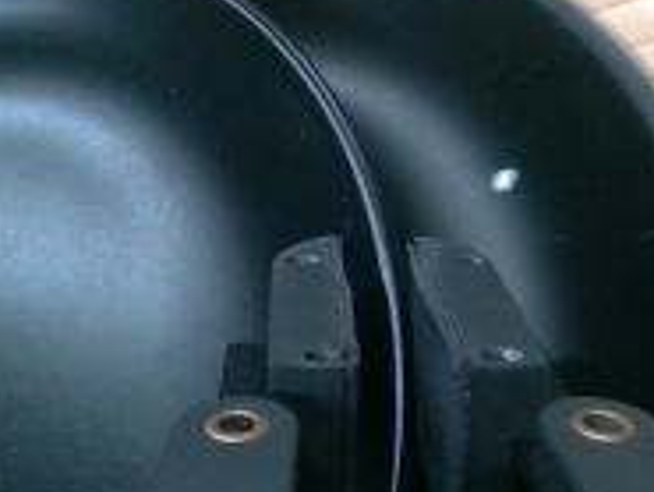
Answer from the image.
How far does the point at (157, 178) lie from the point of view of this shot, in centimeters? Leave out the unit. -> 16.9
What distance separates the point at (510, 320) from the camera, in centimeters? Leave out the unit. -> 8.2
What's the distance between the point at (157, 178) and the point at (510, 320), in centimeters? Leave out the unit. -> 10.6
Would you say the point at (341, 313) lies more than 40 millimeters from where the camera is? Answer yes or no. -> Yes.
